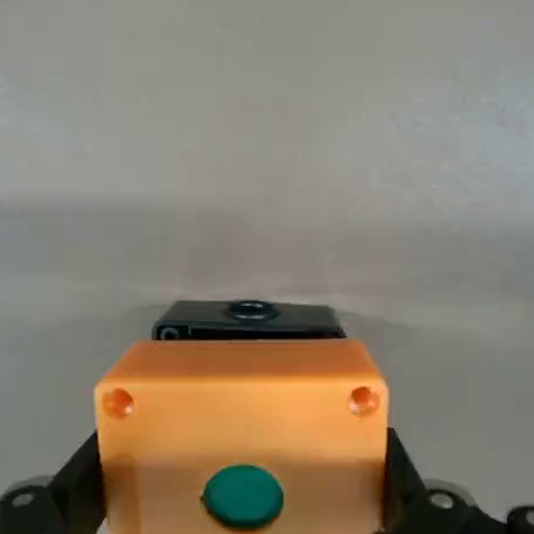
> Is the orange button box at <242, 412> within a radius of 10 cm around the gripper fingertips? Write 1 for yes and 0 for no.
1
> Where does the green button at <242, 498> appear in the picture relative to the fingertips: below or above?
below
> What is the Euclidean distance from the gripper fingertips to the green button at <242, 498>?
roughly 1.4 in
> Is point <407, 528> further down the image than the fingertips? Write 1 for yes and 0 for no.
1
